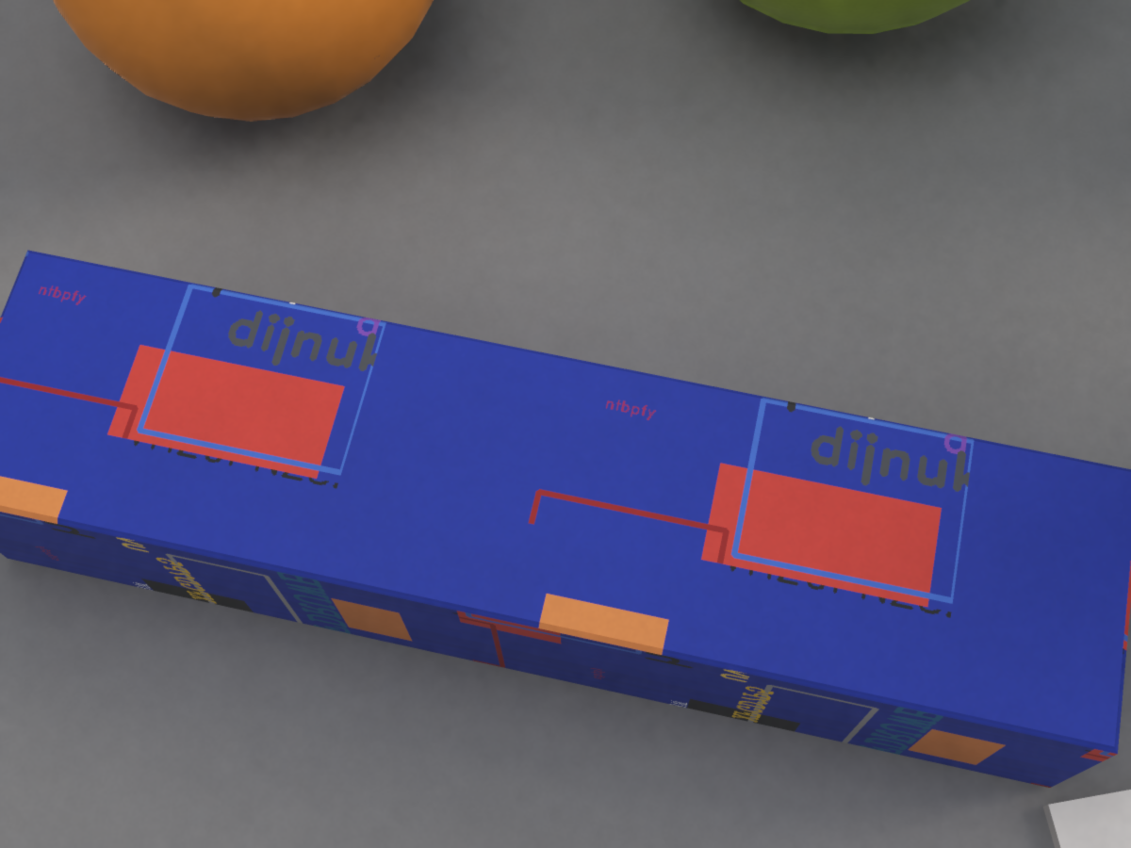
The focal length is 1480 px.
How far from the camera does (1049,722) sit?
223mm

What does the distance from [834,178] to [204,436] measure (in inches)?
5.42

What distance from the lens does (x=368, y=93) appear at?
31.0 centimetres

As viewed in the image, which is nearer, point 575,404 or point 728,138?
point 575,404

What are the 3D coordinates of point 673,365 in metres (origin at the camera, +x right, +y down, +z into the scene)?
(0.021, -0.011, 0.286)

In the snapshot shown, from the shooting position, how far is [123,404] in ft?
0.801

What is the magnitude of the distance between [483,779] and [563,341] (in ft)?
0.278

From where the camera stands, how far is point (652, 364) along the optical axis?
286mm

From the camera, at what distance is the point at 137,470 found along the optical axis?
24.0 centimetres

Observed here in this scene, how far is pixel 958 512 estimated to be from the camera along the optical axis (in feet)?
0.772

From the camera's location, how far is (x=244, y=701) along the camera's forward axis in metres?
0.263

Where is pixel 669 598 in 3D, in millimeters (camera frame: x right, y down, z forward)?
(16, 27, 231)

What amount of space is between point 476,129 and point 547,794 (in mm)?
135

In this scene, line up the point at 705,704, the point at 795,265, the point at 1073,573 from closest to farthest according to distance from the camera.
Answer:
the point at 1073,573 → the point at 705,704 → the point at 795,265

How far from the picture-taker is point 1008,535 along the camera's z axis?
0.234 m

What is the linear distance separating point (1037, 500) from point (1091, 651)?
25 millimetres

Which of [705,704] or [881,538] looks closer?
[881,538]

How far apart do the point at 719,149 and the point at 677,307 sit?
0.037 m

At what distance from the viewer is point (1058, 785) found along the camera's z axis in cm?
25.5

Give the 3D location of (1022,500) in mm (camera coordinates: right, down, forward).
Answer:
(73, 12, 236)

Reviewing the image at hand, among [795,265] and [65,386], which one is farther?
[795,265]

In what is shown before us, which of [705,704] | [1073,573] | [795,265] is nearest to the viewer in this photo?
[1073,573]

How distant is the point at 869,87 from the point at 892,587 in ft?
0.406
